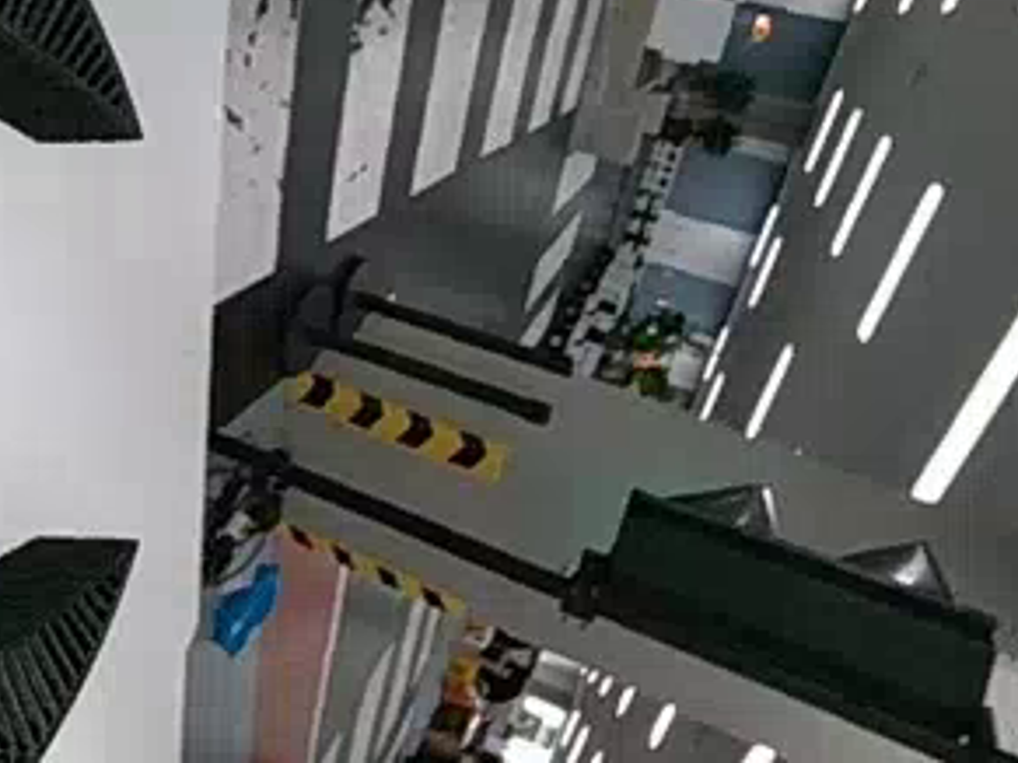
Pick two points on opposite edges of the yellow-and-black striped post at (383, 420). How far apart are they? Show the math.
Physical size ~ 77.5 cm
Opposite edges: (291, 385), (501, 465)
Apparent size = sqrt((501 - 291)**2 + (465 - 385)**2) = 225 px
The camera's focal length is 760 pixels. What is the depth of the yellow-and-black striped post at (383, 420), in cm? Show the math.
Depth = focal length * physical size / apparent size = 760 * 77.5 / 225 = 261.8 cm
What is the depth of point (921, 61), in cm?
704.6
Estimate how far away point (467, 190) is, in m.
4.000
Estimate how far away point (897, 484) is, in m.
4.271
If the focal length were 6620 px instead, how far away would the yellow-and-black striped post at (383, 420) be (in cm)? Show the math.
Depth = focal length * physical size / apparent size = 6620 * 77.5 / 225 = 2280.2 cm
